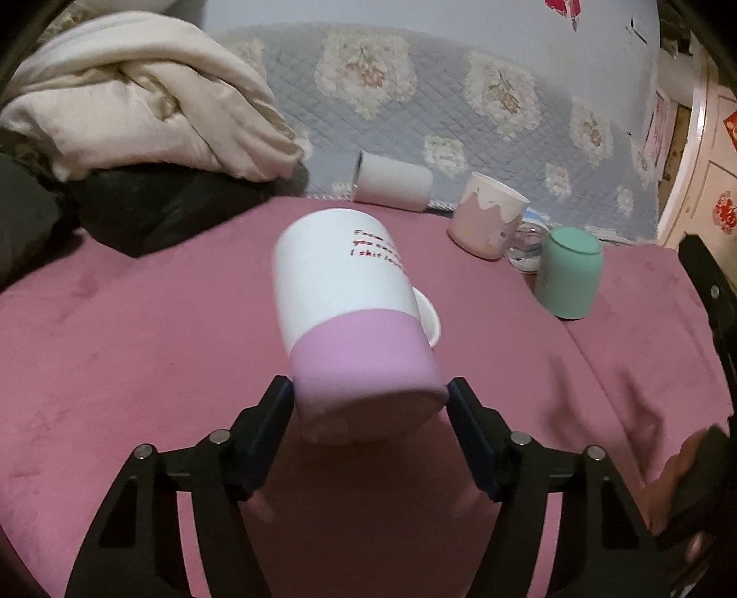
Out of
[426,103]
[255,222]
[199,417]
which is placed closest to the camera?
[199,417]

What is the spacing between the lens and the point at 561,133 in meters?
0.450

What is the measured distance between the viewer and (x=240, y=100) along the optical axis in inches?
9.83

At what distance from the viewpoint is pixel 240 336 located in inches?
6.63

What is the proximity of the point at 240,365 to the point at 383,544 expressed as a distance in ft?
0.407

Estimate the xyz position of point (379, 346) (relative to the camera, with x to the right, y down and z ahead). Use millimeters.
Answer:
(4, 13, 95)

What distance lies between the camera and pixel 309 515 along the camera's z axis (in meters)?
0.099

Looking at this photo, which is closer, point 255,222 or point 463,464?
point 463,464

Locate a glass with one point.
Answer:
(525, 249)

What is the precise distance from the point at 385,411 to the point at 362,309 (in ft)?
0.126

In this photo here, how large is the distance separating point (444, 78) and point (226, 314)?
56.6cm

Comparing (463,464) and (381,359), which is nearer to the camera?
(381,359)

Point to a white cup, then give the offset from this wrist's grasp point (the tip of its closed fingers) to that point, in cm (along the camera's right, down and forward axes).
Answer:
(392, 186), offset (3.7, -20.4, 24.0)

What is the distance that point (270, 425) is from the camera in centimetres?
8.3

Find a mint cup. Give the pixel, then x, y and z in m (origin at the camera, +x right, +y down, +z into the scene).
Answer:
(571, 281), at (0.235, -0.030, 0.261)

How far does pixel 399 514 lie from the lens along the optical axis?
106 millimetres

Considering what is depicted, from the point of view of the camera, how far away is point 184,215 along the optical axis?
9.60 inches

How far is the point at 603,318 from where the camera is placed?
279mm

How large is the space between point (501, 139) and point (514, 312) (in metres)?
0.427

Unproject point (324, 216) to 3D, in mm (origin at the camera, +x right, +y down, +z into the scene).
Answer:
(-21, -46, 139)
